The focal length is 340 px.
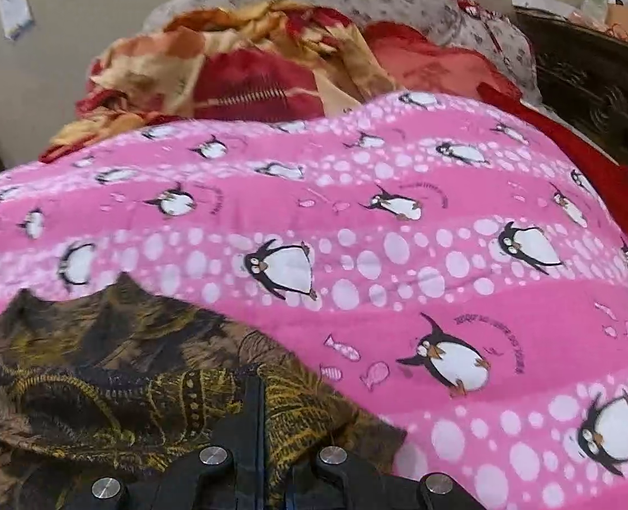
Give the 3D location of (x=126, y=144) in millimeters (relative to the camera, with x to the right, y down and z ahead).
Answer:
(-256, -164, 415)

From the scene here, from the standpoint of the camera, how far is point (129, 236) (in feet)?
0.848

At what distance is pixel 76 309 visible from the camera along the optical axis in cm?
22.1

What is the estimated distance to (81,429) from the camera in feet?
0.433

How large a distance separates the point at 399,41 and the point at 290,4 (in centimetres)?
27.7

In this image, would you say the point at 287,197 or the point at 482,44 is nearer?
the point at 287,197

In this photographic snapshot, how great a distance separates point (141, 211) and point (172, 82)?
504 mm

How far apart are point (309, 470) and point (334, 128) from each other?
1.343ft

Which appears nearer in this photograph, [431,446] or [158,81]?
[431,446]

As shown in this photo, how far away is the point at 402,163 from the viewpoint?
317 millimetres

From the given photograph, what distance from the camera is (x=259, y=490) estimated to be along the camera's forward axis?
6.6 cm

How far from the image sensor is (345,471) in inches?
2.78

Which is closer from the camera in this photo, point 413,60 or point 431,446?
point 431,446

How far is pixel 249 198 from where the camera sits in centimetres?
28.2

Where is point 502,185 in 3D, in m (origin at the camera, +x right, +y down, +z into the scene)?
(0.168, -0.065, 0.267)

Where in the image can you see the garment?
[75,360]

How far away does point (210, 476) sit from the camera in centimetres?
6.6

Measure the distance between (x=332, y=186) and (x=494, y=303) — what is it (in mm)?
173
